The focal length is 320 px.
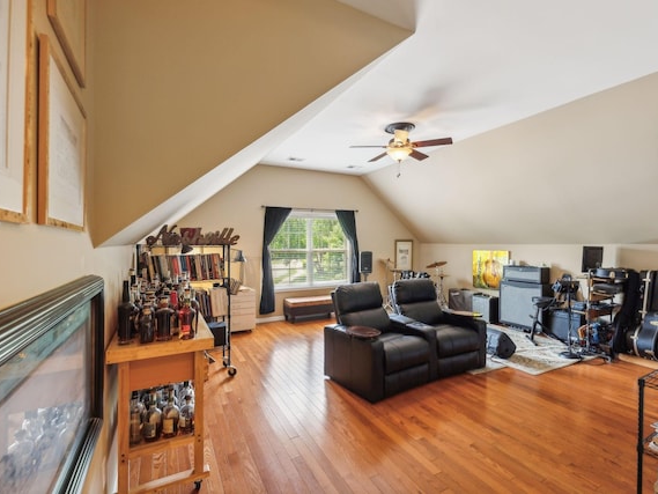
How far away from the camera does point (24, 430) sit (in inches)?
29.3

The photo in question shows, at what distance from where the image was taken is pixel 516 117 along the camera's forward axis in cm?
369

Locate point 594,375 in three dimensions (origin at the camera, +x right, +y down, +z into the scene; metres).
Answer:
(3.03, 1.46, 3.63)

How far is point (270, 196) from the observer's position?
6.15 metres

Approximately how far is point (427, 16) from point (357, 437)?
3018mm

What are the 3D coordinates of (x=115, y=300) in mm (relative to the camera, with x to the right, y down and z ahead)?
(-1347, 335, 2060)

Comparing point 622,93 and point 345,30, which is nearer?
point 345,30

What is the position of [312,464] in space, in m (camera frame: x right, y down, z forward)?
(-0.11, 1.48, 2.21)

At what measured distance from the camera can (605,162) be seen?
3.68m

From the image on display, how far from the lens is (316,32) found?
1828mm

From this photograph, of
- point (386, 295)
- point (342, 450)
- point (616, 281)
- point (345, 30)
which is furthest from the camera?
point (386, 295)

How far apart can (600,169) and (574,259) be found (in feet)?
6.34

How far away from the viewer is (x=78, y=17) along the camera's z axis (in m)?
1.16

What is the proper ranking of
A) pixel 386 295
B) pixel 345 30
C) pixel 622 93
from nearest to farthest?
pixel 345 30, pixel 622 93, pixel 386 295

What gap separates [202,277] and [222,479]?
205 cm

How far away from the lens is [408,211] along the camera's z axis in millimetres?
7034

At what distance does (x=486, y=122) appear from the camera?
12.6 ft

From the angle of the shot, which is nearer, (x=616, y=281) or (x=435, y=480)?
(x=435, y=480)

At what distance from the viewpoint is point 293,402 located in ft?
10.1

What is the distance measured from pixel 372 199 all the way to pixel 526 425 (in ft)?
17.5

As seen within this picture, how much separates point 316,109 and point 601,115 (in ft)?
10.0

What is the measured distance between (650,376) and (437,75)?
99.9 inches

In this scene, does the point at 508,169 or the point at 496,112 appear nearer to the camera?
the point at 496,112
